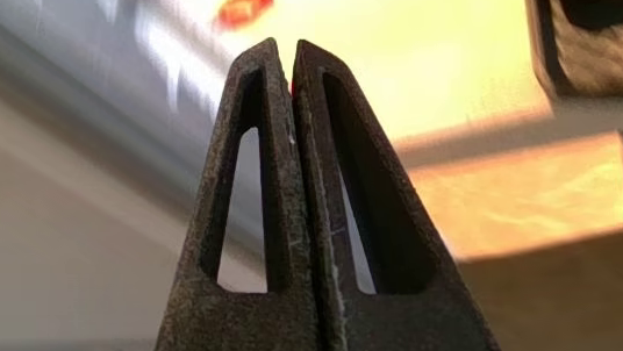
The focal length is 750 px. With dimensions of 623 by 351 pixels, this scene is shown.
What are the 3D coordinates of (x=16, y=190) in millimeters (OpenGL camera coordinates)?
(-145, -7, -354)

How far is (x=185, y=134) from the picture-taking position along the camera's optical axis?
0.33 metres

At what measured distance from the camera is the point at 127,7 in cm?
30.0

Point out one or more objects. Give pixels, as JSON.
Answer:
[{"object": "bench", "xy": [408, 19]}]

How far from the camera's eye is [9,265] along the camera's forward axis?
1.516 ft

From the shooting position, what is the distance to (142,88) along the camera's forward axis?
0.30 m

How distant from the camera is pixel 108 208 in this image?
1.178 feet

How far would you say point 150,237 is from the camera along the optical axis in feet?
1.27

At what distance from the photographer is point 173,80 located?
1.049 feet

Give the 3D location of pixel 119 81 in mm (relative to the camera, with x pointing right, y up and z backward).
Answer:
(-78, 38, -293)

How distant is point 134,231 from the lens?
15.03 inches

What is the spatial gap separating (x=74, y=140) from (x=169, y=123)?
0.04 meters
